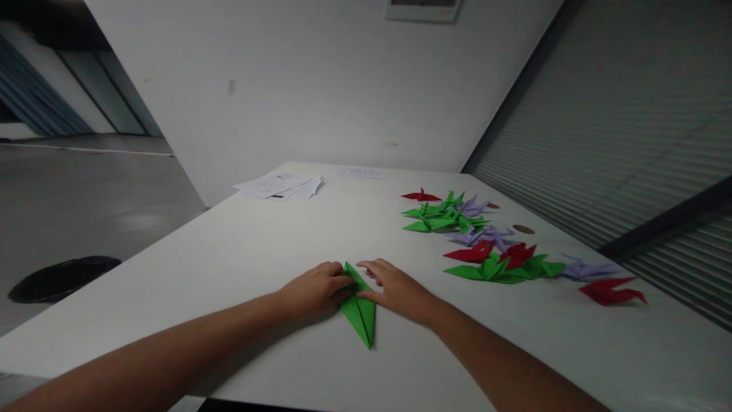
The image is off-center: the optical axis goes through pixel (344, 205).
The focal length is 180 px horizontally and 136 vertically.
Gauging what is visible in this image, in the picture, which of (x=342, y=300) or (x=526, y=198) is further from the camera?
(x=526, y=198)

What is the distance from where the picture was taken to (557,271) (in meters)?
0.416

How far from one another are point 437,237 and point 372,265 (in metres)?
0.274

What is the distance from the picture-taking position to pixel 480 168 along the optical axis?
1.049 meters

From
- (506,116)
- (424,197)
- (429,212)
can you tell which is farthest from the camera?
(506,116)

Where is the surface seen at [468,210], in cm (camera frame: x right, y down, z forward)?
(45.2, 2.2, 66.2)

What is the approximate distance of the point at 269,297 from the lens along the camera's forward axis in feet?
0.902

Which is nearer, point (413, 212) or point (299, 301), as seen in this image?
point (299, 301)

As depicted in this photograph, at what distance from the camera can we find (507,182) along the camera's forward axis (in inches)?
33.92

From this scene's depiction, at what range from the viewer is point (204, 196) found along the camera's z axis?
1419mm

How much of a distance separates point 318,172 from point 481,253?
0.783 meters

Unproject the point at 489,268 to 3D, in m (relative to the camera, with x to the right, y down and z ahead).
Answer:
(0.317, 0.179, 0.396)

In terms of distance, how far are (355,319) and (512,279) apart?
370mm

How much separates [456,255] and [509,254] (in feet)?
0.452

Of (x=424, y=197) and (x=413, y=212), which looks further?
(x=424, y=197)

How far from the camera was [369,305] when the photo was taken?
326mm

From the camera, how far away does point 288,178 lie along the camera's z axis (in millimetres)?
846

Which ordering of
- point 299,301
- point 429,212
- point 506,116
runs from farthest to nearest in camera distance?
point 506,116
point 429,212
point 299,301

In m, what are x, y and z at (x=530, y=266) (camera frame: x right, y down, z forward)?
(0.434, 0.187, 0.424)

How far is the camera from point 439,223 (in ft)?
1.760

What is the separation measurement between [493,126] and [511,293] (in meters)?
1.129

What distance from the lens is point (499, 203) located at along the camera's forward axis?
2.635 feet

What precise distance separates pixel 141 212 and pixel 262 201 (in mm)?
1420
